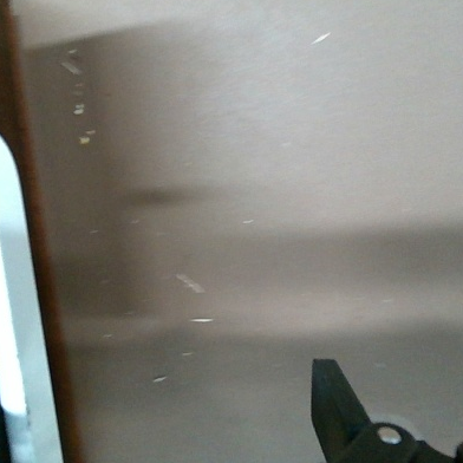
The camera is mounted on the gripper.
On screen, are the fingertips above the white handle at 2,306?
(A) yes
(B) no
B
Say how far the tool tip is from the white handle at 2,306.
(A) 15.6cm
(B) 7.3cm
B
